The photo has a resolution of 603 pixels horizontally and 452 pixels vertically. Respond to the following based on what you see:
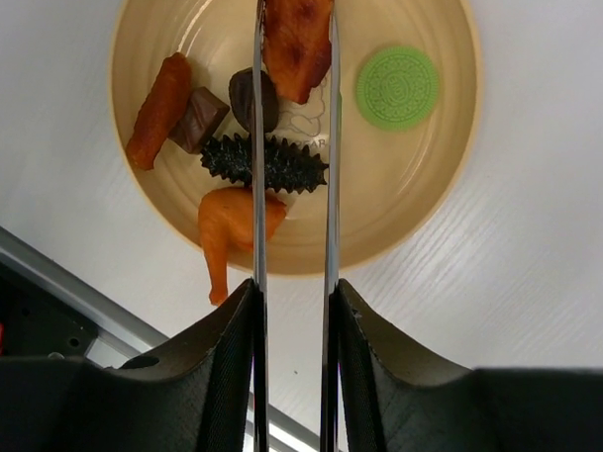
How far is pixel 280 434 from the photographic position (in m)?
0.287

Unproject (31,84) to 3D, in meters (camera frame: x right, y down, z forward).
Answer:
(-0.169, -0.088, 0.242)

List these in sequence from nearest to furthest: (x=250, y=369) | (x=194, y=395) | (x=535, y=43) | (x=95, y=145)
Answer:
(x=194, y=395) → (x=250, y=369) → (x=535, y=43) → (x=95, y=145)

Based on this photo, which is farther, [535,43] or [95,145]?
[95,145]

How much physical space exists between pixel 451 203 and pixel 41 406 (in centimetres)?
23.5

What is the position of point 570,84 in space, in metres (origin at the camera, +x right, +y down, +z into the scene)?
(0.151, -0.079, 0.214)

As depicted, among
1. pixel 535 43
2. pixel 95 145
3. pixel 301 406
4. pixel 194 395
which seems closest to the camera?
pixel 194 395

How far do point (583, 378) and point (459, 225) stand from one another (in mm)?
218

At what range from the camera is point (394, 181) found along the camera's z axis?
23.0 centimetres

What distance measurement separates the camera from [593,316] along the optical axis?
24.4 centimetres

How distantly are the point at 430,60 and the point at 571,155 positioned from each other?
102mm

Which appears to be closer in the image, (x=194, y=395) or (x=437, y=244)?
(x=194, y=395)

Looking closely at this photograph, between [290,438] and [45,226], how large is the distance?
0.233 m

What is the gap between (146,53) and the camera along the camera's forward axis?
0.720 ft

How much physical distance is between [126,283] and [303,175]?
0.149m

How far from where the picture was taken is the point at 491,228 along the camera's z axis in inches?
9.33

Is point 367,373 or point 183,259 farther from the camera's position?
point 183,259

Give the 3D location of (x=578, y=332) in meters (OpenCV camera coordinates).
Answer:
(0.181, 0.070, 0.248)

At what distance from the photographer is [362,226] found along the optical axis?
23.5 cm

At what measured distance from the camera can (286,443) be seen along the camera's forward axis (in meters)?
0.289

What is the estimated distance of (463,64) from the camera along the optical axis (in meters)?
0.199

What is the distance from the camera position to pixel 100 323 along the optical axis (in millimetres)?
278

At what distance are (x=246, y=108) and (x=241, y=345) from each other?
15.2cm
